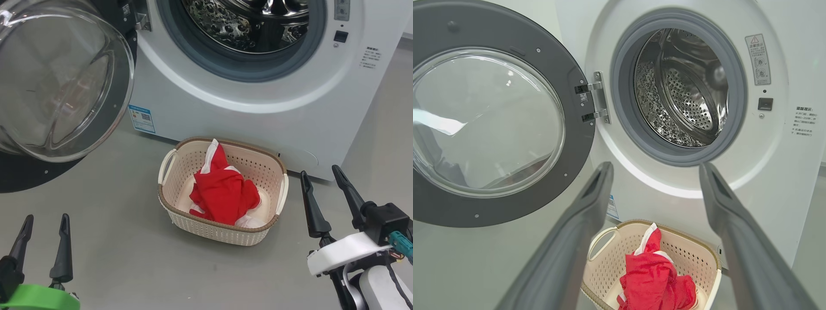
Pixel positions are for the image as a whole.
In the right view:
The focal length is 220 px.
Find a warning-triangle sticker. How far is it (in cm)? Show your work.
Position in the image: (758, 59)
Edge pixels: (753, 35), (764, 85)
Size in the image = √((764 - 753)² + (85 - 35)²) = 51 px
True size ≈ 7.9 cm
Depth = focal length × true size / size in the image = 220 × 7.9 / 51 = 34.1 cm
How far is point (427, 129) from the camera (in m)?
0.35
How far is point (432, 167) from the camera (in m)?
0.36
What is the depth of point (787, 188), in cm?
38.0
